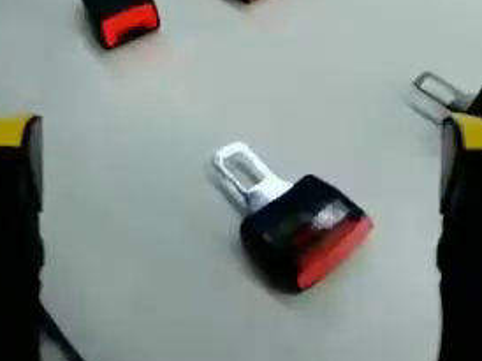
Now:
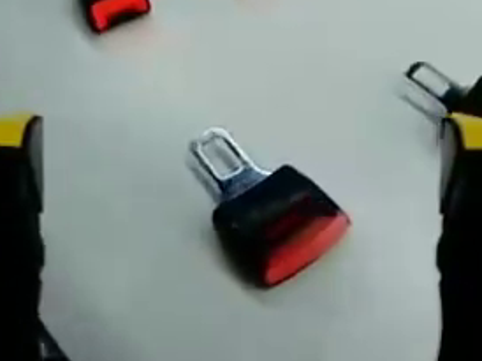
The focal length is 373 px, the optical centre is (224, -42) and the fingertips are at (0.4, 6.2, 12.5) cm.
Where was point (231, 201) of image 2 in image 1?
[257, 213]
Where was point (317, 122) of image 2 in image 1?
[331, 132]
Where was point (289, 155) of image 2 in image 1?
[308, 165]
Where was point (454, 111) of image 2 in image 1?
[456, 113]
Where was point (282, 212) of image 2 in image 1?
[309, 220]
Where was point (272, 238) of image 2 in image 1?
[301, 245]
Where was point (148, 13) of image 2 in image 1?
[157, 29]
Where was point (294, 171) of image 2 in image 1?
[317, 180]
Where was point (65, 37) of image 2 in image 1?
[74, 54]
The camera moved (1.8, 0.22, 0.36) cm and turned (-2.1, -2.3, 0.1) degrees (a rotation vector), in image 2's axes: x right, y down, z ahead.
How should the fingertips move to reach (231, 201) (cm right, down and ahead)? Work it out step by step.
Same point in image 1: (257, 213)
Lens distortion: too large to triangulate
Depth ~ 14.1 cm
Right of the camera ~ 0.3 cm
Down from the camera ~ 10.9 cm
Offset = (right, down, depth) - fingertips = (0.3, 10.9, 14.1) - (0.4, 6.2, 12.5) = (-0.1, 4.7, 1.6) cm
Would the fingertips close on that exact spot? no
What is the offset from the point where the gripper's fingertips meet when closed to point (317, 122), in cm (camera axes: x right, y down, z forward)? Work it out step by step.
Same point in image 1: (331, 132)
Lens distortion: too large to triangulate
Depth ~ 19.9 cm
Right of the camera ~ 5.5 cm
Down from the camera ~ 9.6 cm
Offset = (right, down, depth) - fingertips = (5.5, 9.6, 19.9) - (0.4, 6.2, 12.5) = (5.1, 3.4, 7.4) cm
Would the fingertips close on that exact spot? no
